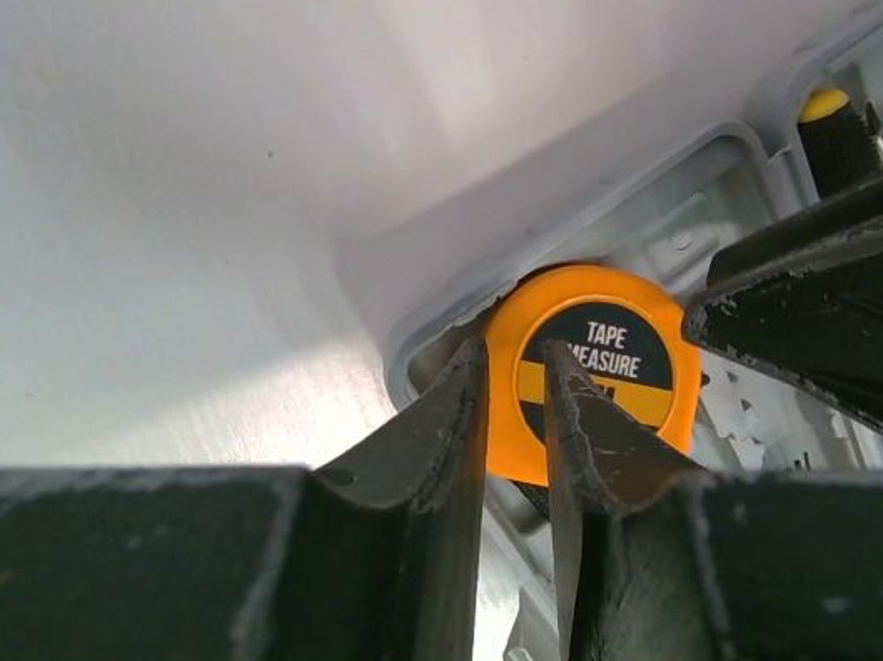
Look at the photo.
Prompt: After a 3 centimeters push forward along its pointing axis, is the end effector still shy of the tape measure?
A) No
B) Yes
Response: A

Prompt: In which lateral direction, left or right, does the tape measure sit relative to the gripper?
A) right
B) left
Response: A

